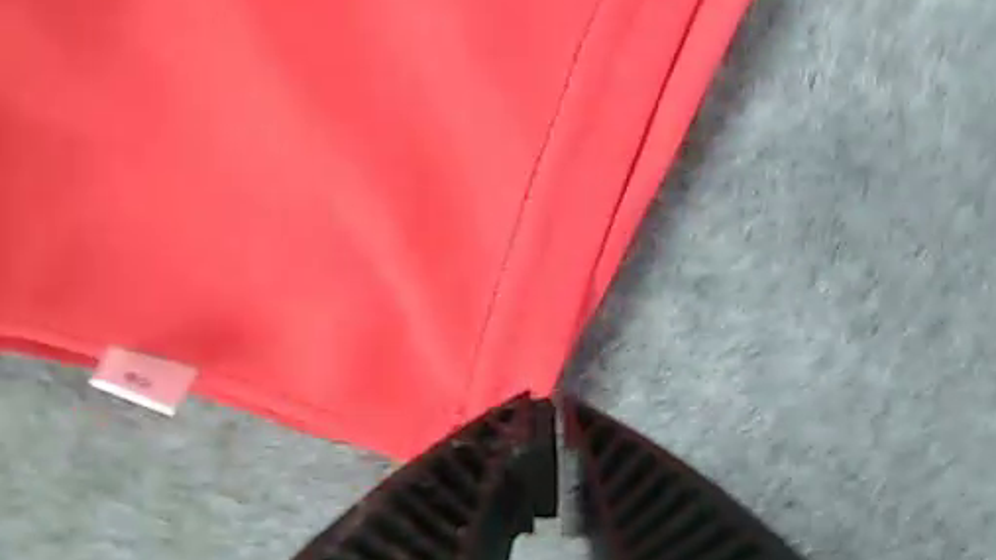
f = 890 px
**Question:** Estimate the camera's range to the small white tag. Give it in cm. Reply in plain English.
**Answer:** Around 19.7 cm.

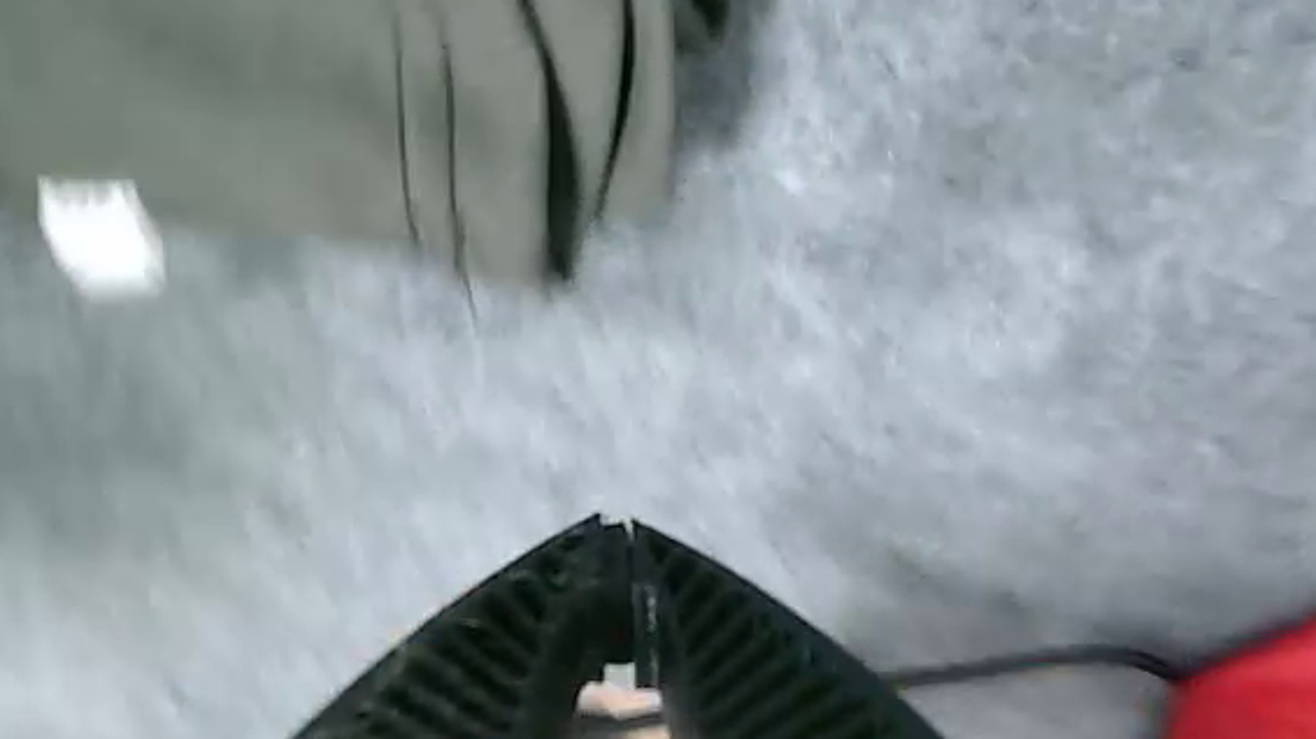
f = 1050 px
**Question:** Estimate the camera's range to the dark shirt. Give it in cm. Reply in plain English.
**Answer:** Around 16.1 cm.

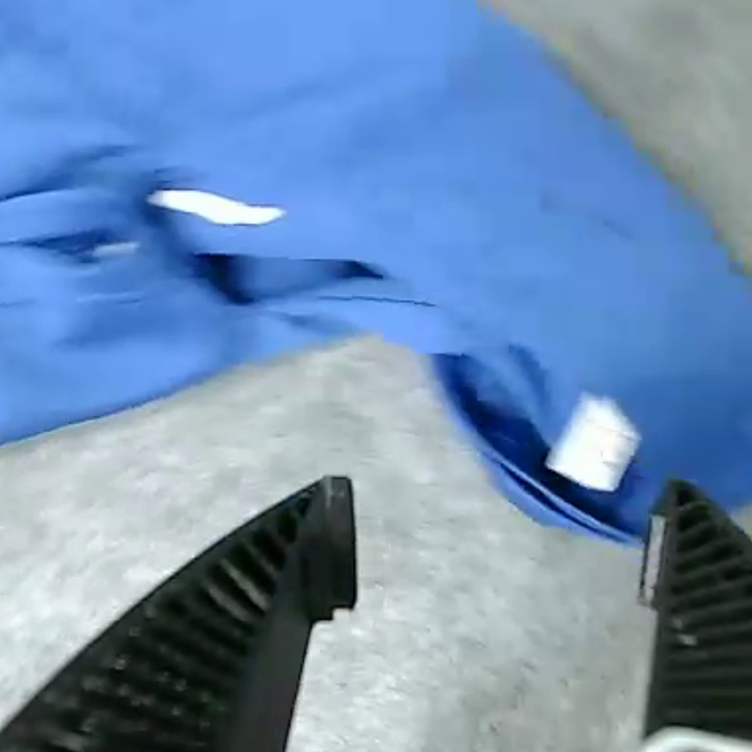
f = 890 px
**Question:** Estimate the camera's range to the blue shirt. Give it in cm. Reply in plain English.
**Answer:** Around 26.4 cm.

